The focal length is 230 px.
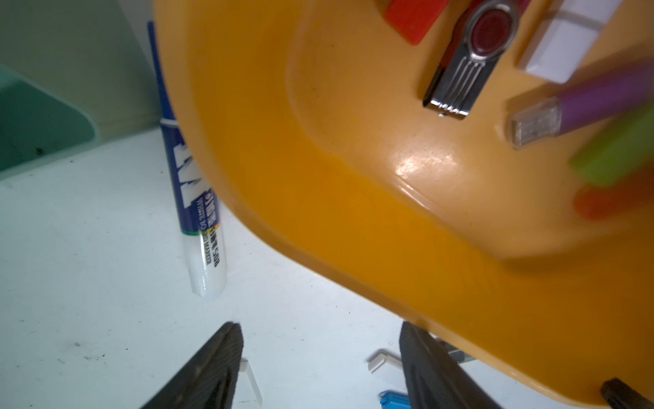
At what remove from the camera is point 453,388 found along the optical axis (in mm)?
61

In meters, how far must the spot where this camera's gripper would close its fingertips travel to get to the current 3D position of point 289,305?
0.074

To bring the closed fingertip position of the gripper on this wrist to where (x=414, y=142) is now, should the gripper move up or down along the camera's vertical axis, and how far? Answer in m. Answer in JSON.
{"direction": "up", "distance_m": 0.077}

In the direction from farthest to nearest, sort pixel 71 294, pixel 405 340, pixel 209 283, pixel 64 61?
pixel 71 294
pixel 209 283
pixel 405 340
pixel 64 61

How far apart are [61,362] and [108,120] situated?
0.228m

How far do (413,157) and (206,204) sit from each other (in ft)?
0.346

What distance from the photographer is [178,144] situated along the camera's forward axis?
98 millimetres

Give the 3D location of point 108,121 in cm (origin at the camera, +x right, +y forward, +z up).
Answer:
(-7.2, 7.6, 2.5)

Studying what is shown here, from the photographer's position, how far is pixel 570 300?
0.128 metres

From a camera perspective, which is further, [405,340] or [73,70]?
[405,340]

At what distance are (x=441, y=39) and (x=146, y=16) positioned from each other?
12.2 centimetres

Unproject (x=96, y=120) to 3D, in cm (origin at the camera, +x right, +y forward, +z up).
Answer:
(-7.2, 7.2, 2.4)

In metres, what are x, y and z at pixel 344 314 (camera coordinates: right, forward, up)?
(0.014, 0.167, -0.077)

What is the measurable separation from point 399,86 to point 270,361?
20.6 cm

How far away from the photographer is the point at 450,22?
0.301 feet

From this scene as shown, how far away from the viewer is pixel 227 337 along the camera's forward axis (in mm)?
83

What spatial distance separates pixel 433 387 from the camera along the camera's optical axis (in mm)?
71

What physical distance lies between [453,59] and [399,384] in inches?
8.84

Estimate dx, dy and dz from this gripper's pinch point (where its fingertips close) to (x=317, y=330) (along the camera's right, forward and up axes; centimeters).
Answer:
(-0.5, 7.8, -4.1)

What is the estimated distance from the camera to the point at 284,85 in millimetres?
98

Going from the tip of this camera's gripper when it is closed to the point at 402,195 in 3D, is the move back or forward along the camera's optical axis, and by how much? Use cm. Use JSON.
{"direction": "forward", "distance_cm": 2.7}

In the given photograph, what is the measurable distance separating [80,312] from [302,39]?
223mm

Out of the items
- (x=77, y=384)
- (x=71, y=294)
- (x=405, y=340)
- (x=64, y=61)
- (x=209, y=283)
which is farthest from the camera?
(x=77, y=384)

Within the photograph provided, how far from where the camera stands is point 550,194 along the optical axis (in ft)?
0.402

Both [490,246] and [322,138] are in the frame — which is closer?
[322,138]

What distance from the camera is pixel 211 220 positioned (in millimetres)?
119

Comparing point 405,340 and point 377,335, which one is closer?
point 405,340
